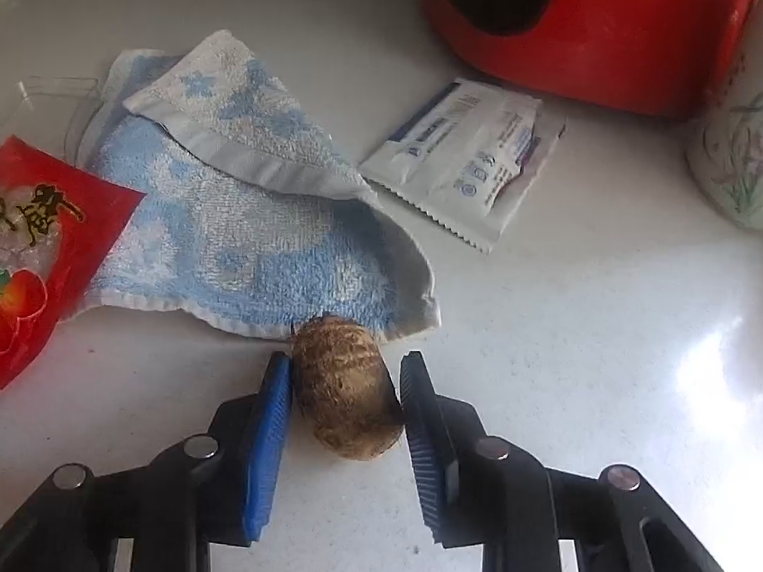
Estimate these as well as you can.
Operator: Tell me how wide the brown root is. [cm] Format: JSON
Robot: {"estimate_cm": 2.6}
